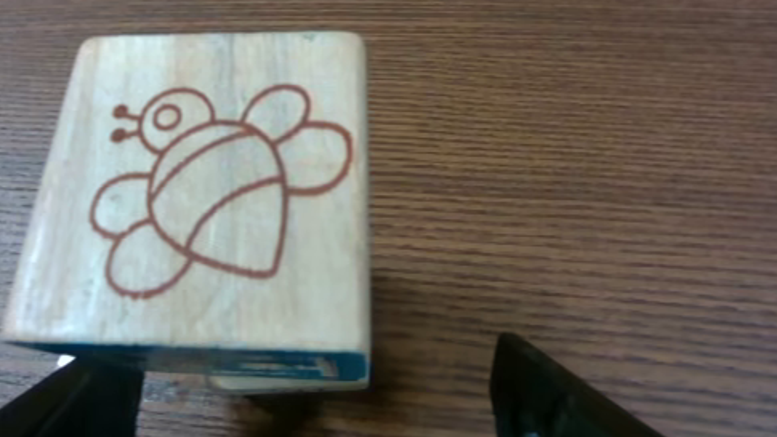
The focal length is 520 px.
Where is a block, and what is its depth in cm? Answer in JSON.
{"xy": [193, 266], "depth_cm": 4.6}
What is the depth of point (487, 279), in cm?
12.8
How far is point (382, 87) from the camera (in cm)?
15.6
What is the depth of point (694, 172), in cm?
13.7
